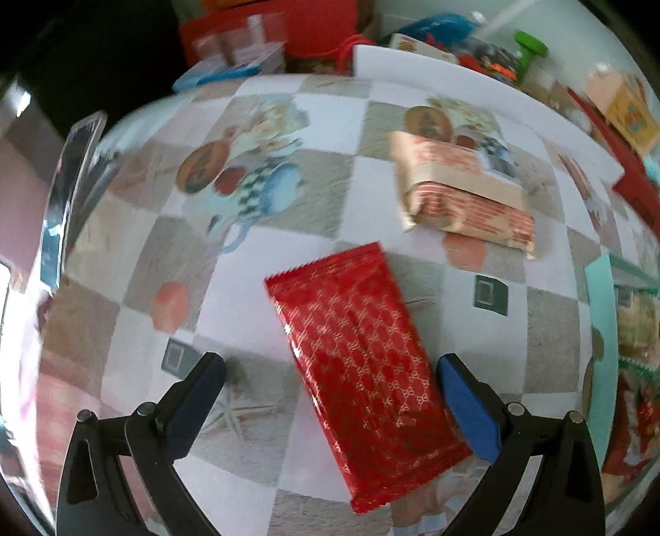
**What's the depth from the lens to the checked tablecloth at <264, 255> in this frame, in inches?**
5.2 in.

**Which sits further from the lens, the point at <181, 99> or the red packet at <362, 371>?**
The point at <181, 99>.

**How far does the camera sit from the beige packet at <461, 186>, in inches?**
4.2 in.

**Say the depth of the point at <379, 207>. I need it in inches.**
5.5 in.

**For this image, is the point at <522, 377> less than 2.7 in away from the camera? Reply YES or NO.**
NO.

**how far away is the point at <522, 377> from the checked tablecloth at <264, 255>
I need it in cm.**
16.3 cm.

